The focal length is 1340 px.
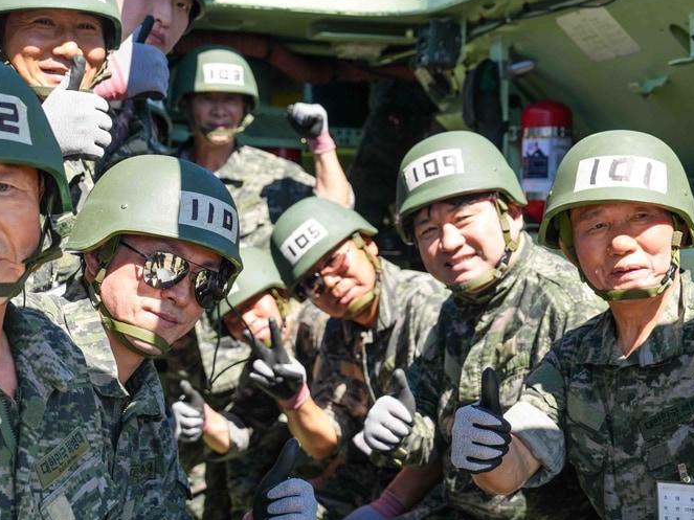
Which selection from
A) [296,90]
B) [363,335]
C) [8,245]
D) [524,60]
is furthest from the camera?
[296,90]

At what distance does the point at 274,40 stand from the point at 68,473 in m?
5.19

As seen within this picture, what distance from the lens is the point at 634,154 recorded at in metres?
3.43

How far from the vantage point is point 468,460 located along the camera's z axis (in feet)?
10.6

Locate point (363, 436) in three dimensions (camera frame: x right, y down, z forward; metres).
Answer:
(0.05, 0.56, 4.20)

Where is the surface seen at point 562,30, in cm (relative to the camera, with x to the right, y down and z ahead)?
(95, -101, 594)

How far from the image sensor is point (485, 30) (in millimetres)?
6410

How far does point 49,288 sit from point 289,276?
41.7 inches

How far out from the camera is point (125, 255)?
3335mm

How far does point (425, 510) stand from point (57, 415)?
222 centimetres

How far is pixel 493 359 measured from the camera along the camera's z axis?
406cm

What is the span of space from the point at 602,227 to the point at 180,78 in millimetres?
3319

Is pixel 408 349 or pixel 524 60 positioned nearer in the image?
pixel 408 349

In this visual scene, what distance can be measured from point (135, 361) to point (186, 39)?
161 inches

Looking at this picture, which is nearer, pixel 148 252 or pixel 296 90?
pixel 148 252

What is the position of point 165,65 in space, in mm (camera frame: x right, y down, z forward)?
(-622, -668, 4678)

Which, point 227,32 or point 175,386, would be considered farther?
point 227,32

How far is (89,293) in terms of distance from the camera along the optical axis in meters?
3.45

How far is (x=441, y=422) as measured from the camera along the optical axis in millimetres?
4328

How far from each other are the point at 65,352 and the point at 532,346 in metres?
1.80

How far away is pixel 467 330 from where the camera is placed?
4.23 meters

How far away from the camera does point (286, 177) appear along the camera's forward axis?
625 cm

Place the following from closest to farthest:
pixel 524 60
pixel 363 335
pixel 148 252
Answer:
pixel 148 252
pixel 363 335
pixel 524 60
